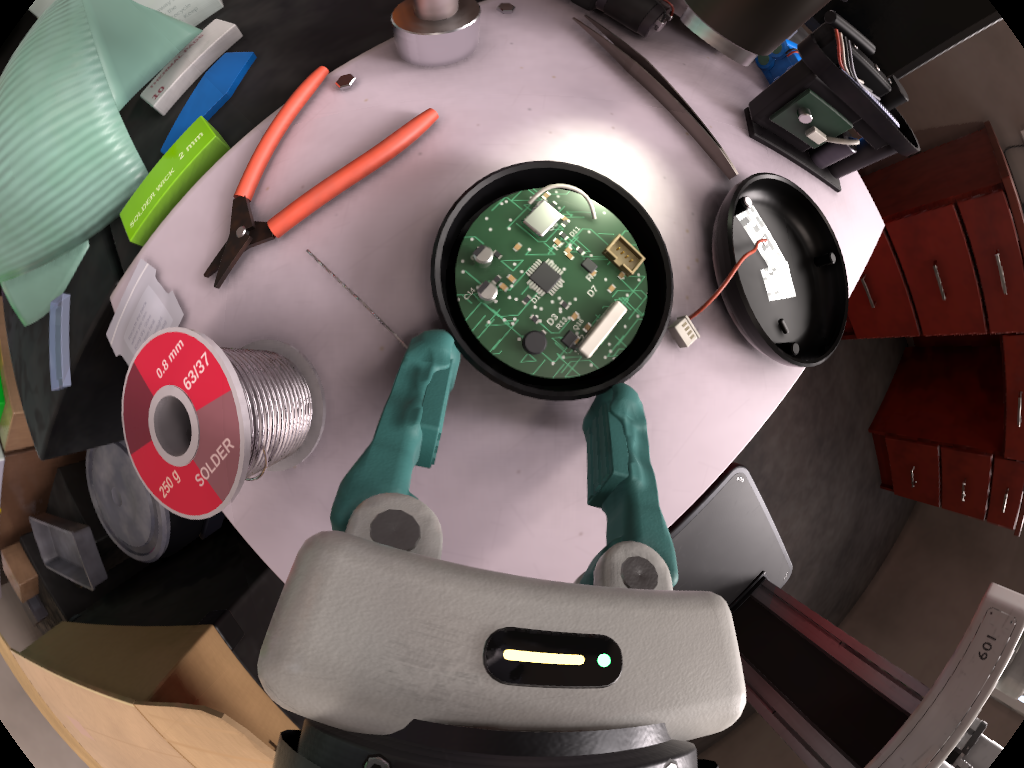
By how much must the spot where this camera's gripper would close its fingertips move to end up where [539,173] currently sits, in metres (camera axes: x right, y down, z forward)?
(0.005, -0.074, -0.008)

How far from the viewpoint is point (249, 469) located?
84 mm

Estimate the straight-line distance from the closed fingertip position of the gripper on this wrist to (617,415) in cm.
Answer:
3.2

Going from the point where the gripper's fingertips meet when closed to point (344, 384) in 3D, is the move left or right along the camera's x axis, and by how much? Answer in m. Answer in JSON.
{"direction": "left", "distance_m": 0.066}

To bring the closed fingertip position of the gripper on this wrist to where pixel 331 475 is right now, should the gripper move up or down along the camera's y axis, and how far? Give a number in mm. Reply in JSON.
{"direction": "down", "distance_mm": 34}

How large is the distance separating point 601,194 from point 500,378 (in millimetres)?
78

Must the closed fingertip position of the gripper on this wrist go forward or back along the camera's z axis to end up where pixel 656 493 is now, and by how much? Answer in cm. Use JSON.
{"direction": "back", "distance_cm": 3.3}

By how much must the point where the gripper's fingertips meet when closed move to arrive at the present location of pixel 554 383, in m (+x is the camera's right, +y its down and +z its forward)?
(0.011, -0.001, 0.008)

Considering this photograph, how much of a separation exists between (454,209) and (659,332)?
3.11 inches

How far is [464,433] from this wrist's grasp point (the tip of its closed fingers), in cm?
2.9

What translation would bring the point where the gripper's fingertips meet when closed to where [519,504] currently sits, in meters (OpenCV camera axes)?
(-0.002, 0.045, 0.013)

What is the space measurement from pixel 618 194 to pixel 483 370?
0.258 ft

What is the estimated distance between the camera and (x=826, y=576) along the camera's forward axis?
998 millimetres

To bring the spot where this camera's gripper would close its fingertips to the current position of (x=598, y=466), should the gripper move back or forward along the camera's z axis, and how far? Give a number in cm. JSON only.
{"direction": "back", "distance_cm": 2.2}

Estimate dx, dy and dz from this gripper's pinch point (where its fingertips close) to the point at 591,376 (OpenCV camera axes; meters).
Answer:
(0.024, -0.003, 0.009)

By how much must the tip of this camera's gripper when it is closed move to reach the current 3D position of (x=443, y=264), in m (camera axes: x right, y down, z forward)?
(-0.027, -0.040, -0.007)

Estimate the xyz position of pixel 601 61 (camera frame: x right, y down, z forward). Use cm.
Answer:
(4.5, -16.2, 13.2)

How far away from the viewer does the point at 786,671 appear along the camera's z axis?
399 mm

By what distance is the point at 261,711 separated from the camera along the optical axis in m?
0.186

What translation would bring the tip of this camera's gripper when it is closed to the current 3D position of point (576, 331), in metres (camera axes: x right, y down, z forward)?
(0.017, -0.018, -0.004)
